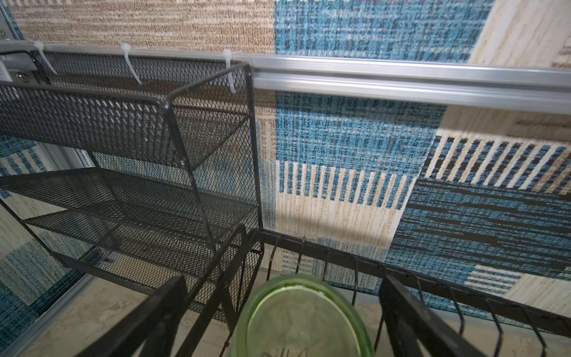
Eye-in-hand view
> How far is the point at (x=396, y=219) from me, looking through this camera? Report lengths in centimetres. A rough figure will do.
34
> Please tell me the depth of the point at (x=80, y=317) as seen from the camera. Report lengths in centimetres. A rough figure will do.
36
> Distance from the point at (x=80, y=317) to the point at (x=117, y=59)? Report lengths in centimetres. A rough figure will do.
42
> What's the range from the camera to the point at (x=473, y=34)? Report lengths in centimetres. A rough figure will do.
20
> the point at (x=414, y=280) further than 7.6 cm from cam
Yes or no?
Yes.
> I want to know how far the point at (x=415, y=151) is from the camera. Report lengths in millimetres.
277
